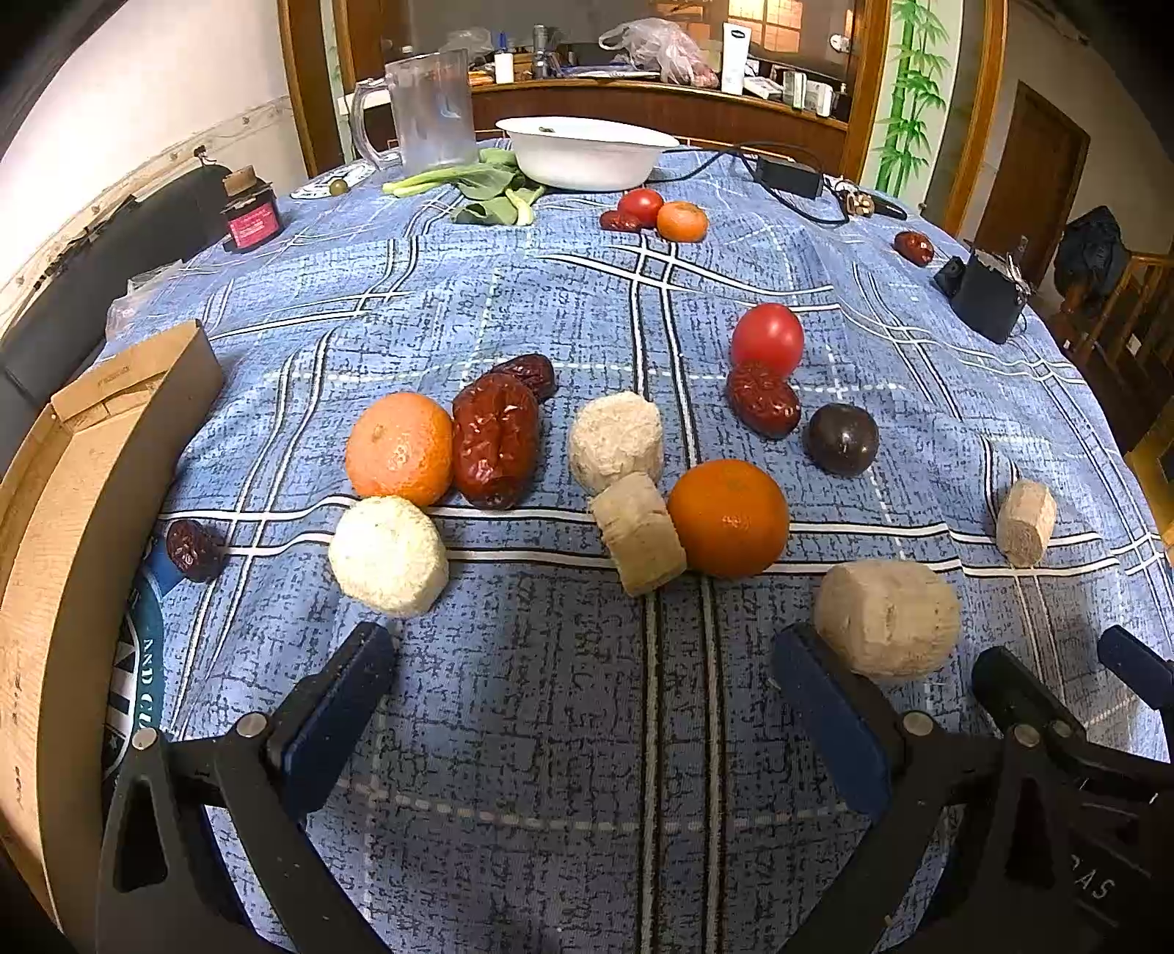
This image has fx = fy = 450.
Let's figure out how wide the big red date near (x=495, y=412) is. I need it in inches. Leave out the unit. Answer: 1
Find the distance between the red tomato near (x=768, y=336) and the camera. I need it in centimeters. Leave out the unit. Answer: 15
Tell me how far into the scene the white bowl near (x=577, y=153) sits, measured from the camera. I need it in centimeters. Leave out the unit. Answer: 26
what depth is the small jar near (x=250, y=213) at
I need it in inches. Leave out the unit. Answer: 11
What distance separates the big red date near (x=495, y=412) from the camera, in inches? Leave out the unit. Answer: 5
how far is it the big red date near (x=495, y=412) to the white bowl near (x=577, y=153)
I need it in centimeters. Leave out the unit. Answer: 26
